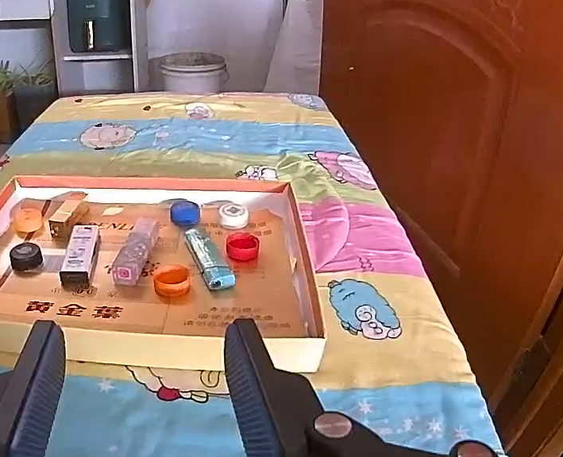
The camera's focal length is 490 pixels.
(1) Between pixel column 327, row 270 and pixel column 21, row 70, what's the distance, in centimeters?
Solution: Approximately 196.5 cm.
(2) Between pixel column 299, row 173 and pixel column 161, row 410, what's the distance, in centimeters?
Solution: Approximately 37.0 cm.
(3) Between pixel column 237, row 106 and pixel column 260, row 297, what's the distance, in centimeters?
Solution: Approximately 49.0 cm.
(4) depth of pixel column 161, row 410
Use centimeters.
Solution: Approximately 29.3 cm.
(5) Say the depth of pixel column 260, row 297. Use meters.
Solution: Approximately 0.391 m.
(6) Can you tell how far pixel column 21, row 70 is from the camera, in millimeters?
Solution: Approximately 1843 mm.
